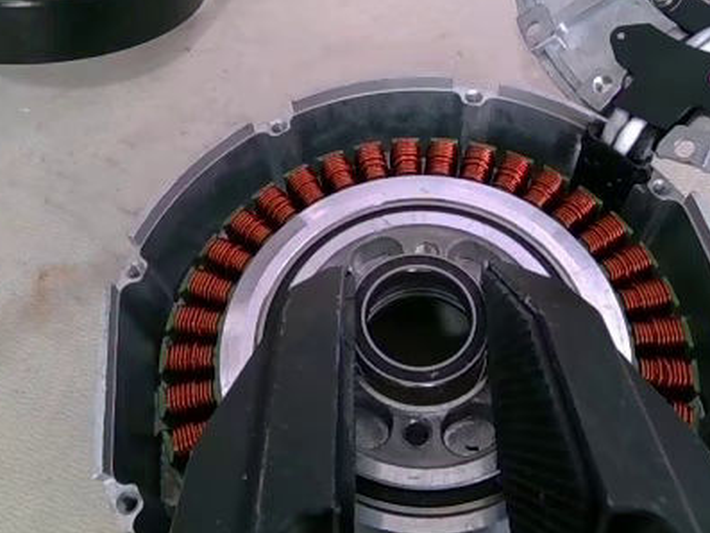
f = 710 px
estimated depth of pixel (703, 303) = 107 mm
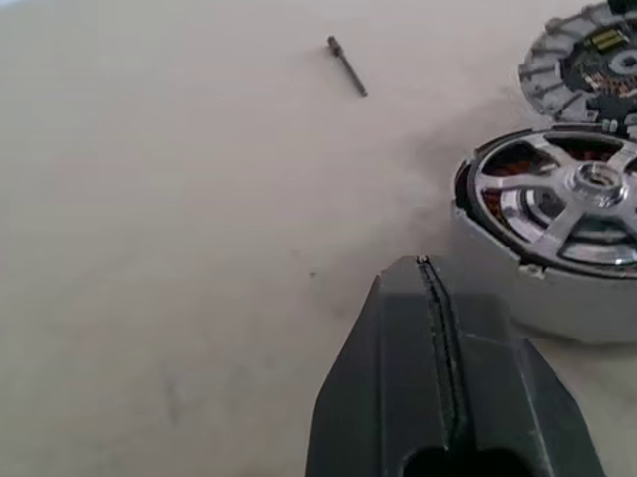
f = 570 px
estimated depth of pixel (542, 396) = 62 mm
